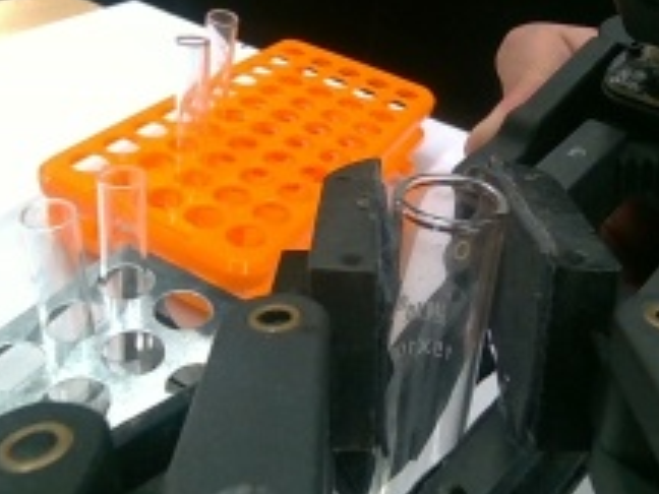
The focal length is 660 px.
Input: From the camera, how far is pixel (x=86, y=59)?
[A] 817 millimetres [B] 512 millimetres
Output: [B]
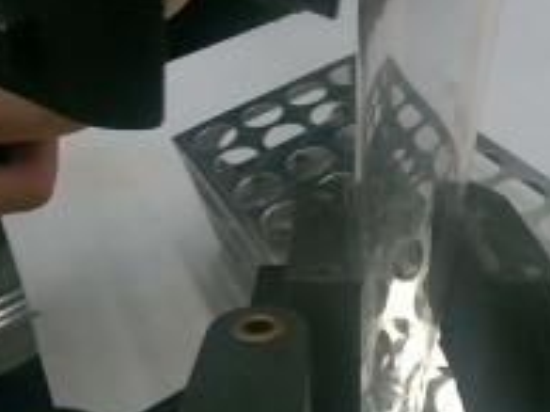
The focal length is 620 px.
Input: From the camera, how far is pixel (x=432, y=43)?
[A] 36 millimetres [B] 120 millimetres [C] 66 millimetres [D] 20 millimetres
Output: [C]
